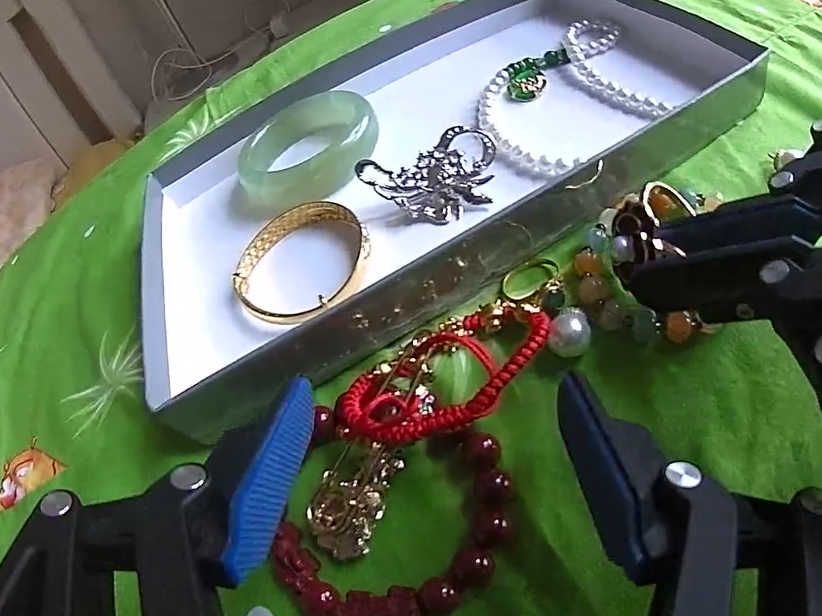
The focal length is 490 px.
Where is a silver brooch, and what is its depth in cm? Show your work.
Pixel: (431, 189)
Endpoints: (385, 198), (493, 159)
Apparent size = √((493 − 385)² + (198 − 159)²) = 115 px
Actual size ≈ 4.7 cm
Depth = focal length × actual size / apparent size = 490 × 4.7 / 115 = 20.0 cm
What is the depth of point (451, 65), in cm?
27.4
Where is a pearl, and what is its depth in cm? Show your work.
Pixel: (571, 331)
Endpoints: (564, 357), (576, 308)
Apparent size = √((576 − 564)² + (357 − 308)²) = 50 px
Actual size ≈ 1.5 cm
Depth = focal length × actual size / apparent size = 490 × 1.5 / 50 = 14.7 cm
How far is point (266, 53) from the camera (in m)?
0.783
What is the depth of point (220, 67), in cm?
82.3
